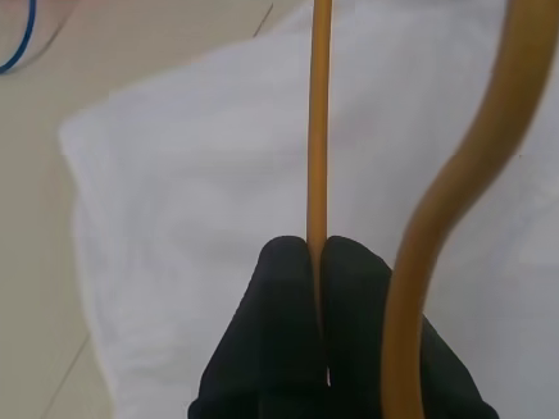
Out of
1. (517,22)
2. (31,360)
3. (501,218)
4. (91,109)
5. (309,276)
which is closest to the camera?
(517,22)

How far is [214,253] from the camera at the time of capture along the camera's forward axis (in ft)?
0.87

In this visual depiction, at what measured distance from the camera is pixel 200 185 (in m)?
0.29

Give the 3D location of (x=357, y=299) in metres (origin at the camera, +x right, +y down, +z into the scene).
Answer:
(0.011, 0.013, 0.073)

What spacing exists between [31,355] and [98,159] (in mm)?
125

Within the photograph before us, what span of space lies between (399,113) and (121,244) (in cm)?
16.9

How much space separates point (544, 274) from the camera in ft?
0.66

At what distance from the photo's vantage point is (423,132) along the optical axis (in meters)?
0.25

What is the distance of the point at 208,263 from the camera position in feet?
0.86

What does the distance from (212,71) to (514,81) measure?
296mm

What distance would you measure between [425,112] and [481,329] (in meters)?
0.11

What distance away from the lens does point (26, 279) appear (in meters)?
0.30

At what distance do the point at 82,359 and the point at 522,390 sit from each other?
0.679 feet

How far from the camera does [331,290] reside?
7.7 cm

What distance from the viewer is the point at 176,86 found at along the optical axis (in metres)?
0.33

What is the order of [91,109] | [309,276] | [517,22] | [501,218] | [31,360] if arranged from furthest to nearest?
[91,109]
[31,360]
[501,218]
[309,276]
[517,22]

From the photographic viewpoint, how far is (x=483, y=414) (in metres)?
0.06

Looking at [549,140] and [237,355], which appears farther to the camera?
[549,140]

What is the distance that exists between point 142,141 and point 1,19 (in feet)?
0.94

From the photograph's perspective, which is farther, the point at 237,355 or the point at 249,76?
the point at 249,76

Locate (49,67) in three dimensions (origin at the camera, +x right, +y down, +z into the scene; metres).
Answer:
(-0.190, -0.118, 0.418)

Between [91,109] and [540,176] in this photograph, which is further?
[91,109]

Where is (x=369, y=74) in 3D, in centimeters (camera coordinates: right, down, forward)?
(4.8, -7.2, 27.6)
